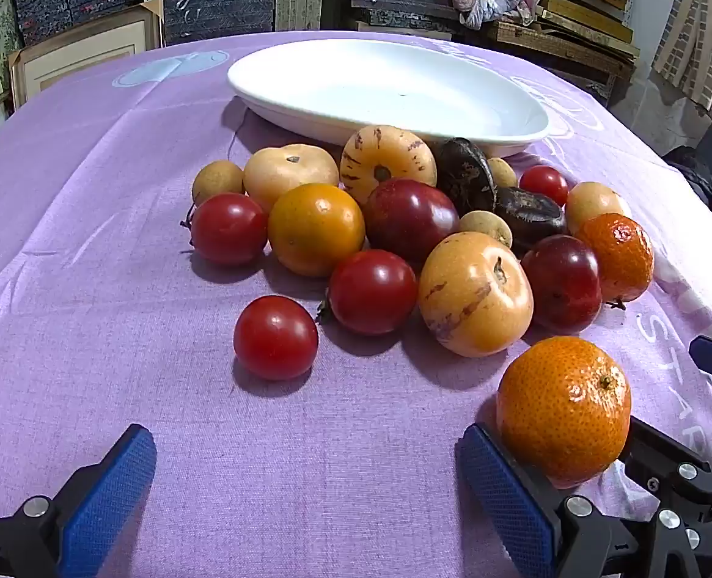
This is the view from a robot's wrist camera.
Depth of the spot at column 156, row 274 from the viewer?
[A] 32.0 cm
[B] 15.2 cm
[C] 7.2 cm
B
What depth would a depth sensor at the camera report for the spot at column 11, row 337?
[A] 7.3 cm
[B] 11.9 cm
B
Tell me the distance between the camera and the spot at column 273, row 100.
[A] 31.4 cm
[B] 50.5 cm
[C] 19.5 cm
C
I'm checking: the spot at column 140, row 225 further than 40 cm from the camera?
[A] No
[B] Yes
A
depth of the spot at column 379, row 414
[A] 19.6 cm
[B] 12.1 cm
B
